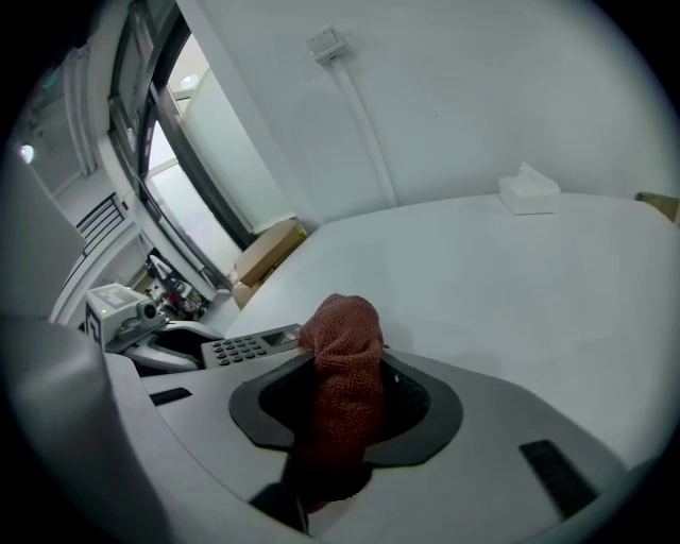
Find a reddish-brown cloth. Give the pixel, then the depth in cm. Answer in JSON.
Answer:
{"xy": [341, 383], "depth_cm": 7.3}

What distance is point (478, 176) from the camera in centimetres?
31.8

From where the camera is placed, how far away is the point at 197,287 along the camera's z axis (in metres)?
2.671

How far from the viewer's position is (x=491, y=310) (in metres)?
0.143

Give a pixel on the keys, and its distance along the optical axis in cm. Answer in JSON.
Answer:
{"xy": [239, 346], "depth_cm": 13.2}

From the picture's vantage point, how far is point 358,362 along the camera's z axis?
0.078m

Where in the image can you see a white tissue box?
[528,191]

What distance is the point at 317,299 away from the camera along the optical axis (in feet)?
0.963

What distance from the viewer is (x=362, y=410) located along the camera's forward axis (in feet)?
0.219

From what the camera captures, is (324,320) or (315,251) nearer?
(324,320)

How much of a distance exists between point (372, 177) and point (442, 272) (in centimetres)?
36.5

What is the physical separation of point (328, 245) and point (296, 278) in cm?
12.8

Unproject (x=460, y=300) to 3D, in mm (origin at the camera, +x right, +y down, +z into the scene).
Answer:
(142, 36, 172)

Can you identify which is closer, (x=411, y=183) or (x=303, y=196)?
(x=411, y=183)

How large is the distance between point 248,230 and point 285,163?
3.529ft

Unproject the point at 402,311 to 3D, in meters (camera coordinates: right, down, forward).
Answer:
(0.074, 0.053, 0.200)

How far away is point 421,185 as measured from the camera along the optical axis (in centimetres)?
40.1

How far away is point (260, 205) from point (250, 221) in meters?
0.269

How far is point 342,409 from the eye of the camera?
6.7 cm

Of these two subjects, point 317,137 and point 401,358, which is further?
point 317,137
